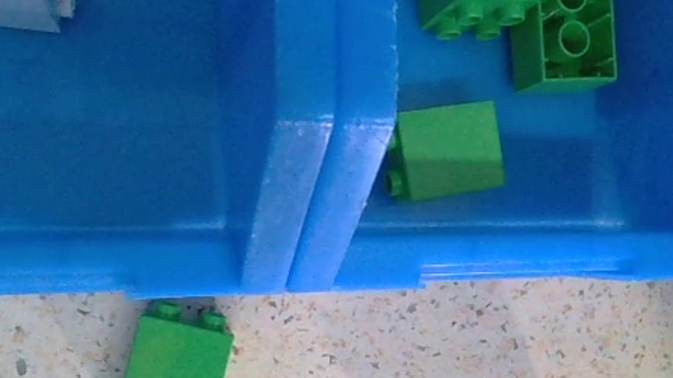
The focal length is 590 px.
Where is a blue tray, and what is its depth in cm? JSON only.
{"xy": [663, 173], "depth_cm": 20.7}
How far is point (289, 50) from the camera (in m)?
0.100
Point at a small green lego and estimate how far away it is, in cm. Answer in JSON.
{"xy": [445, 148], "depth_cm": 20.8}
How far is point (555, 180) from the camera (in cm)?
23.5
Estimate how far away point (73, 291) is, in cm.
15.3
